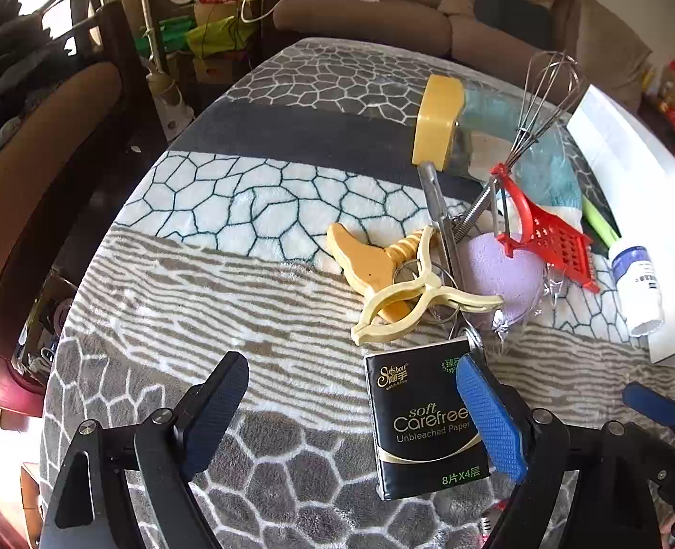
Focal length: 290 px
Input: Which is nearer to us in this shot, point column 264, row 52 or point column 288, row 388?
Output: Point column 288, row 388
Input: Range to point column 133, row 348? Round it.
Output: ~0.15 m
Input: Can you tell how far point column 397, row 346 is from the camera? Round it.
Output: ~0.16 m
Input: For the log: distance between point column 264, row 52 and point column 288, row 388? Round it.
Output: ~1.16 m
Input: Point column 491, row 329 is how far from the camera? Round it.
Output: ~0.16 m
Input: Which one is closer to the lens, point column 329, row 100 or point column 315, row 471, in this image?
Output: Point column 315, row 471
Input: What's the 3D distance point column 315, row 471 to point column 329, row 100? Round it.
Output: ~0.33 m
